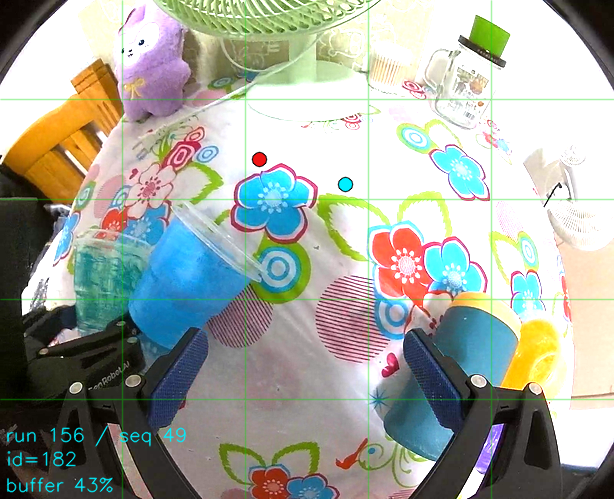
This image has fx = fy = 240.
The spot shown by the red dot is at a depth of 220 millimetres.
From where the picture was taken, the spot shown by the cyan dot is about 208 millimetres away.
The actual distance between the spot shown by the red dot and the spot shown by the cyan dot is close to 90 millimetres.
